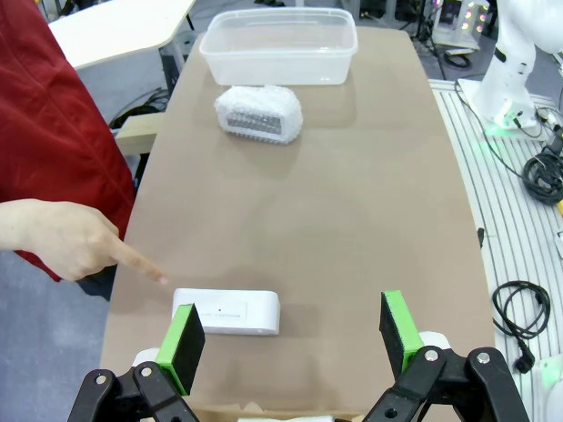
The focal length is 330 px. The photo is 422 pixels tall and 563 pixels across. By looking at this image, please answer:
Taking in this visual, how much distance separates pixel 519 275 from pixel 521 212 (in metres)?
0.167

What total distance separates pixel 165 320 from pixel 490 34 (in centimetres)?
340.0

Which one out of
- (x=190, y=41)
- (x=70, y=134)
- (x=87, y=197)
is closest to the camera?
(x=70, y=134)

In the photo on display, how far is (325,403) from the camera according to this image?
38.3 centimetres

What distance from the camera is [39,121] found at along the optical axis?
45.8 cm

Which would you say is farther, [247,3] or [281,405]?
[247,3]

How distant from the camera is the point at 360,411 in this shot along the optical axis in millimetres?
373

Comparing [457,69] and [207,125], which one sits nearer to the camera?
[207,125]

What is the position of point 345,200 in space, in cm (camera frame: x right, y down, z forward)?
(10.5, -1.7, 53.8)

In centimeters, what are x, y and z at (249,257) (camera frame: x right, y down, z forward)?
(-4.8, 7.1, 49.7)

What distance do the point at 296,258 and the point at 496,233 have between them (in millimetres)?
473

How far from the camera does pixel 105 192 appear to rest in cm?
65.0

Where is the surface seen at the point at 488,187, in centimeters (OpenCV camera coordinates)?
(49.7, -5.7, 68.6)

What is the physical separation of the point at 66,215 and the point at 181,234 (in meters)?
0.215

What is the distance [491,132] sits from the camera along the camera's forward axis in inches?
30.08

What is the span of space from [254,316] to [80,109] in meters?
0.525

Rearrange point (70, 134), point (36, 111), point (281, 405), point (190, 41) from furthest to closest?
point (190, 41) → point (70, 134) → point (36, 111) → point (281, 405)

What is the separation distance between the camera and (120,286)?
0.481 metres

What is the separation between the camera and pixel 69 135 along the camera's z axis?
0.530 meters

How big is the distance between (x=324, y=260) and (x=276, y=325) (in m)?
0.136

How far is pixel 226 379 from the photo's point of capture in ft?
1.334

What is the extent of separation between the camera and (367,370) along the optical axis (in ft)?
1.316
